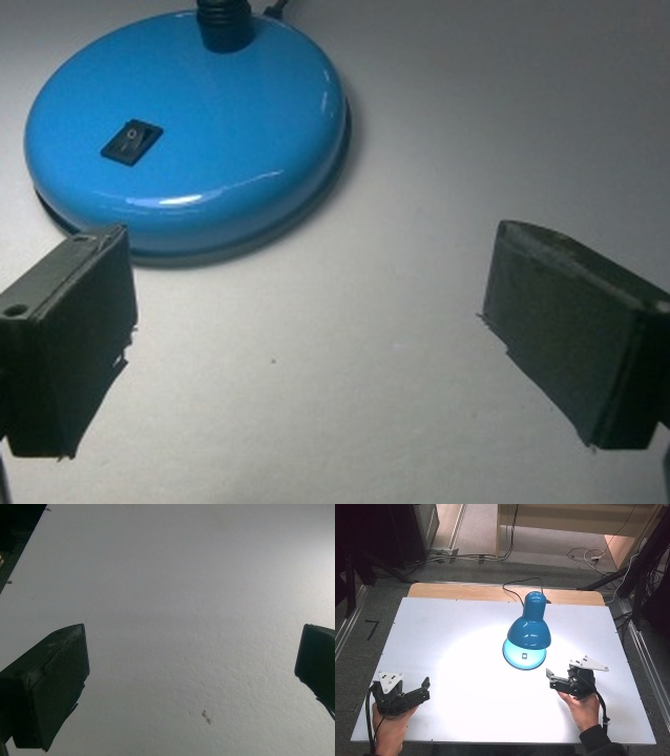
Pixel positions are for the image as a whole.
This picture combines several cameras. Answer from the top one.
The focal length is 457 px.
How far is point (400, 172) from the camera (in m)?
0.192
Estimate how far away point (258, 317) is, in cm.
16.0
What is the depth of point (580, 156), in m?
0.191
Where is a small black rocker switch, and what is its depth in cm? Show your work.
Location: (131, 140)
Edge pixels: (113, 160), (149, 125)
Apparent size = sqrt((149 - 113)^2 + (160 - 125)^2) = 50 px
True size ≈ 2.0 cm
Distance from the camera = focal length * true size / apparent size = 457 * 2.0 / 50 = 18.3 cm
